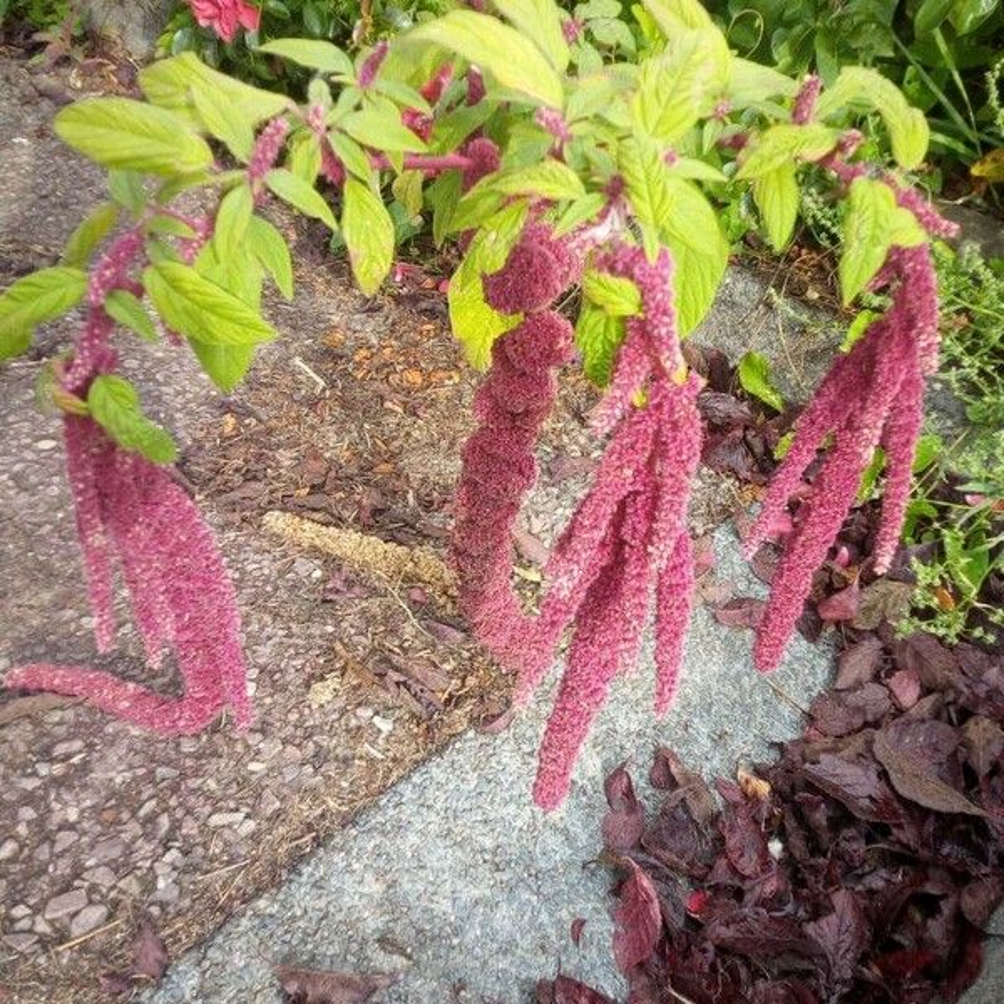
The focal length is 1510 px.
Can the hand, opened 20 millimetres, get around the green leaf seen at [131, 136]? True or false?

False.

Exceeds 30 millimetres in width: the pink flower spike seen at [673, 619]? True or false?

False.

Give an estimate of the distance between the green leaf seen at [131, 136] and the yellow-green leaf seen at [496, 52]. No need to be exact.

Measured in 3D, the distance from the green leaf seen at [131, 136] to the yellow-green leaf seen at [496, 52] is 201 millimetres.

Tell me the distance from the viewpoint to the pink flower spike seen at [673, 619]. No need to be exact.

The pink flower spike seen at [673, 619] sits 917 millimetres from the camera.

Tell me the actual length of the drooping pink flower tassel seen at [857, 432]. No need to be exact.

The estimate for the length of the drooping pink flower tassel seen at [857, 432] is 274 millimetres.

